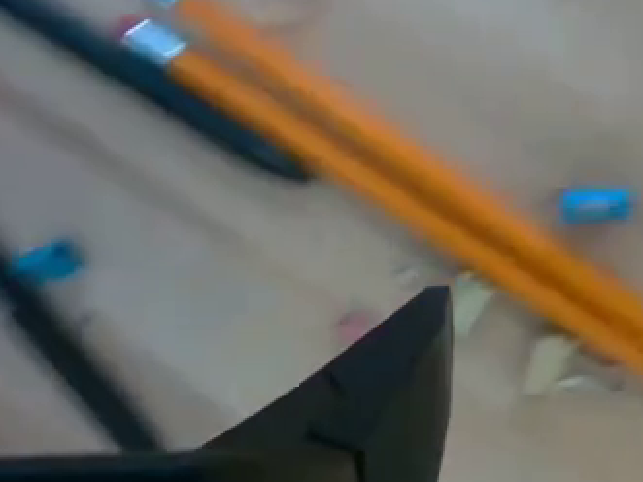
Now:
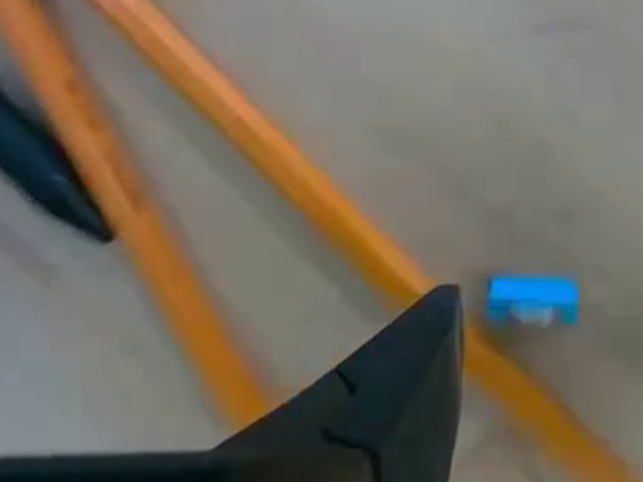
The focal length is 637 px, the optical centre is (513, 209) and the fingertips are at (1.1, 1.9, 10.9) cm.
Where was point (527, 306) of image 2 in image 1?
[592, 208]
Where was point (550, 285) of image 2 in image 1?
[607, 192]
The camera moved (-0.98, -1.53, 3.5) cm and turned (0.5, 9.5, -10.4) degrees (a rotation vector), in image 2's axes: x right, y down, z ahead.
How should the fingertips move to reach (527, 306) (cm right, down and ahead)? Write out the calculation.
Same point in image 1: (592, 208)
Lens distortion: small
Without the rotation = (592, 208) rotated by (-0.5, -9.5, 10.4) degrees = (485, 218)
Shift in y = 218 − 306 = -88 px
Pixels from centre = 218 − 209 = 9 px
Depth = (focal length × move down − pixels from centre × move ahead) / shift = (637 × (-1.53) − 9 × 3.5) / (-88) = (-974.61 − 31.5) / (-88) = -1006.11 / (-88) = 11.4 cm
Right of the camera = (x − centre x) × depth / focal length = (527 − 513) × 11.4 / 637 = 0.3 cm
Down from the camera = (y − centre y) × depth / focal length = (306 − 209) × 11.4 / 637 = 1.7 cm
From the fingertips = (right, down, depth) − fingertips = (0.3, 1.7, 11.4) − (1.1, 1.9, 10.9) = (-0.8, -0.2, 0.5) cm
Between the fingers? maybe
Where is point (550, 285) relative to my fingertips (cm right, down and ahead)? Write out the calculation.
Same point in image 1: (607, 192)
Lens distortion: small
Without the rotation = (607, 192) rotated by (-0.5, -9.5, 10.4) degrees = (502, 205)
Shift in y = 205 − 285 = -80 px
Pixels from centre = 205 − 209 = -4 px
Depth = (focal length × move down − pixels from centre × move ahead) / shift = (637 × (-1.53) − (-4) × 3.5) / (-80) = (-974.61 − (-14)) / (-80) = -960.61 / (-80) = 12.0 cm
Right of the camera = (x − centre x) × depth / focal length = (550 − 513) × 12.0 / 637 = 0.7 cm
Down from the camera = (y − centre y) × depth / focal length = (285 − 209) × 12.0 / 637 = 1.4 cm
From the fingertips = (right, down, depth) − fingertips = (0.7, 1.4, 12.0) − (1.1, 1.9, 10.9) = (-0.4, -0.5, 1.1) cm
Between the fingers? maybe
